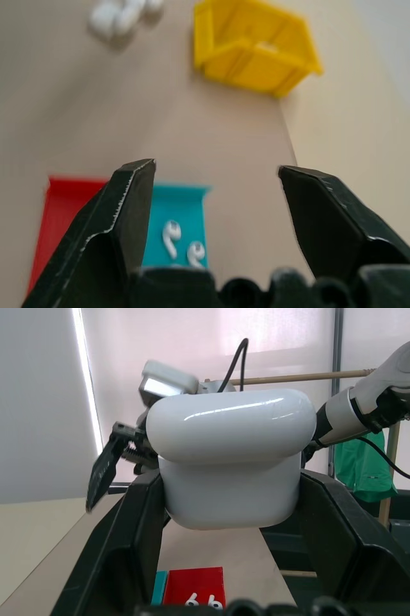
**Give me the range from the camera to the green cloth at pixel (366, 465). Report lengths in millimetres.**
776

**Camera distance of pixel (350, 420), in millimetres?**
315

**Is pixel (252, 429) nearer to the point the photo was taken from than pixel (141, 434)?**
yes

**Taking depth into account, what's the distance between the green cloth at pixel (366, 465) and pixel (350, 420), in millimetres?**
564

**How far into the scene is pixel (326, 503), counting from the camera, in millimetres?**
72

**Need to know the nearer one: pixel (182, 476) or pixel (370, 379).**
pixel (182, 476)

**How far does the camera sit from pixel (166, 581), in millimetres?**
316

**Measure how far pixel (252, 429) and pixel (166, 581) are from each other. Report lengths in millimetres.**
297

